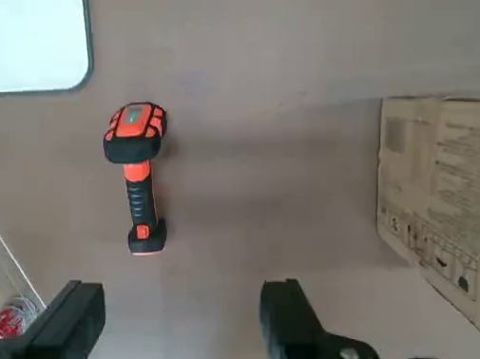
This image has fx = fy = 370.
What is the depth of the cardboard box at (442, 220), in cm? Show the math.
Real size ≈ 19.8 cm
Endpoints: (442, 99), (442, 295)
Size in pixels = 295 − 99 = 196 px
Distance from the camera = focal length × real size / size in pixels = 370 × 19.8 / 196 = 37.4 cm
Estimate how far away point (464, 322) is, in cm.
57.2
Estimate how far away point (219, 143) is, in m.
0.522
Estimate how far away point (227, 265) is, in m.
0.562
